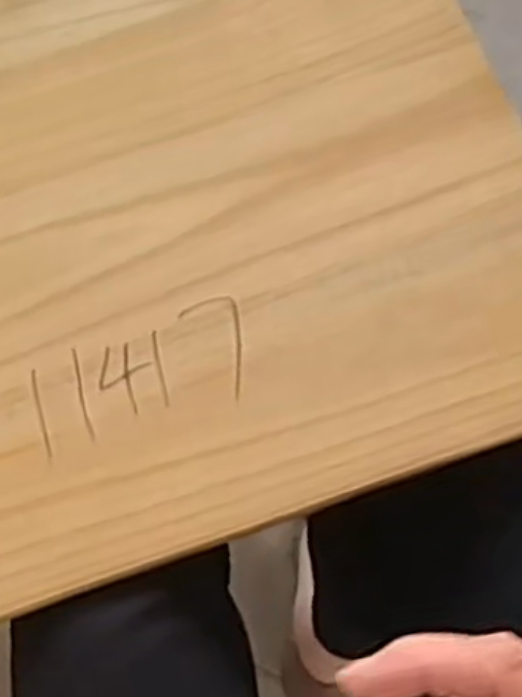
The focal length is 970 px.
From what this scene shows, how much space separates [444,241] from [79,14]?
0.824ft

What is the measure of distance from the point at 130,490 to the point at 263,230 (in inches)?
6.30

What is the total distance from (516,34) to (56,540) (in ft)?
2.899

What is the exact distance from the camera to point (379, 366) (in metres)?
0.518

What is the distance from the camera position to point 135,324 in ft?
1.690

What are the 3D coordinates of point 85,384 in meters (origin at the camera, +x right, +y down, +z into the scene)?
(-0.092, 0.019, 0.504)

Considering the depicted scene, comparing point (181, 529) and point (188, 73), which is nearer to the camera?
point (181, 529)

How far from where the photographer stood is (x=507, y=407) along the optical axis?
51.5 cm

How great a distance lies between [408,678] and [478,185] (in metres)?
0.333

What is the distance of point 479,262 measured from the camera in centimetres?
53.2

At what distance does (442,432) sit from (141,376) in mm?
157

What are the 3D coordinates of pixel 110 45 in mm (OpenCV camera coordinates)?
(-88, -177, 554)

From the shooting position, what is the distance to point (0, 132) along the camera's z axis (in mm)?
537

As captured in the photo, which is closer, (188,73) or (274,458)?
(274,458)

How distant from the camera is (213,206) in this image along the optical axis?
0.537 m

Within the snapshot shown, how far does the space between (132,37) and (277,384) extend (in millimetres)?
222

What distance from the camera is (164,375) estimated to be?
509 millimetres

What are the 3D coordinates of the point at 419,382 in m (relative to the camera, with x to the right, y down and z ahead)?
(0.081, 0.017, 0.516)

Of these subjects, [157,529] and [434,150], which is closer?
[157,529]

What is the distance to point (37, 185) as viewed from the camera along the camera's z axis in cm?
53.0

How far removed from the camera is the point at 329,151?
54.9cm
